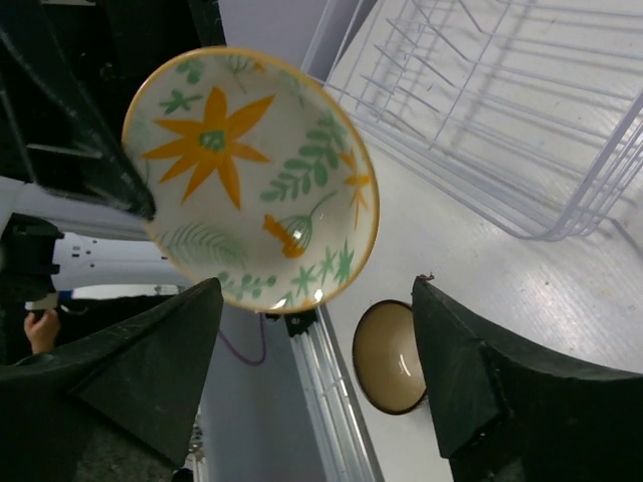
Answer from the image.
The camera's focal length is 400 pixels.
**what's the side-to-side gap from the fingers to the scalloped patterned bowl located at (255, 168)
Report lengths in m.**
My estimate is 0.032m left.

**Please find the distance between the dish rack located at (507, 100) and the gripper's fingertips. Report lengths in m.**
Approximately 0.354m.

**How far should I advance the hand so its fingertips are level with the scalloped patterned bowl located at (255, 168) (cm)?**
7.2cm or so.

